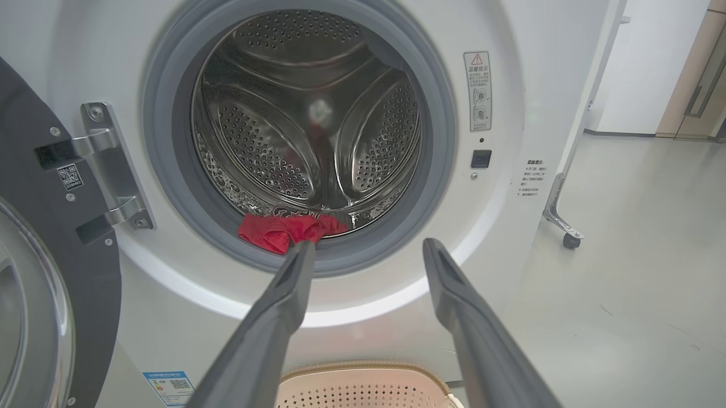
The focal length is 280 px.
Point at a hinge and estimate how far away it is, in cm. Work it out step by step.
Location: (99, 146)
Edges: (83, 103), (126, 221)
Size in pixels = sqrt((126 - 83)^2 + (221 - 103)^2) = 126 px
True size ≈ 12.0 cm
Distance from the camera = focal length * true size / size in pixels = 280 * 12.0 / 126 = 26.7 cm
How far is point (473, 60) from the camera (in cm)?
27.1
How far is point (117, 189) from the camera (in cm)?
29.1
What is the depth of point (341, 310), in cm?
41.6
